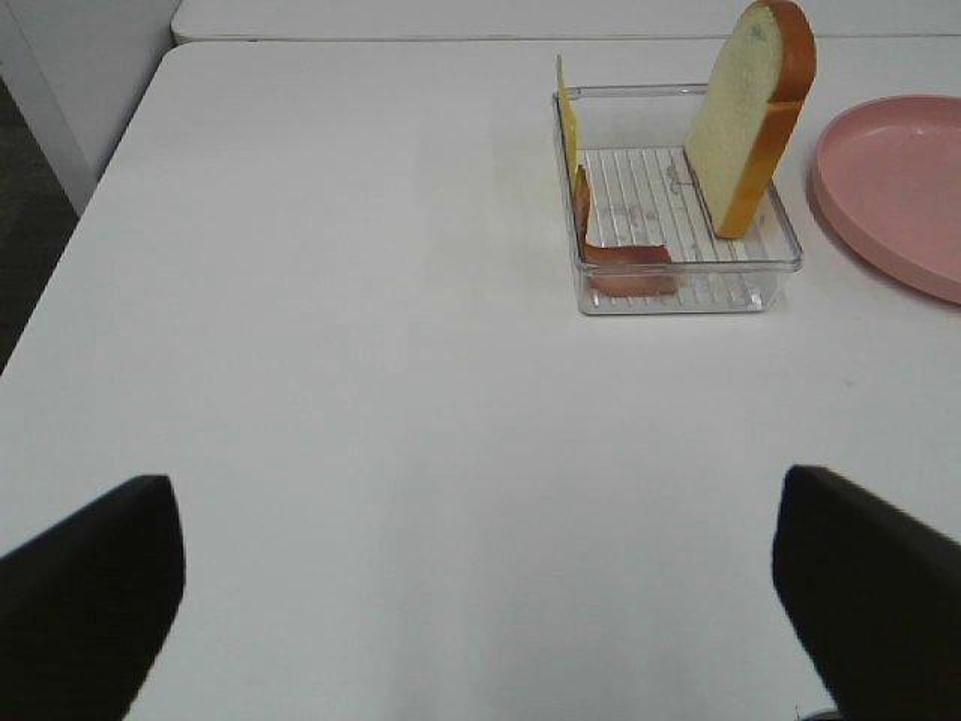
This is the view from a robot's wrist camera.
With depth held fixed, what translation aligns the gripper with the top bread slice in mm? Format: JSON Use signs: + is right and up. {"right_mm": 177, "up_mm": 54}
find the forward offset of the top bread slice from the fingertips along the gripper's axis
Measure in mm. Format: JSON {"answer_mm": 373}
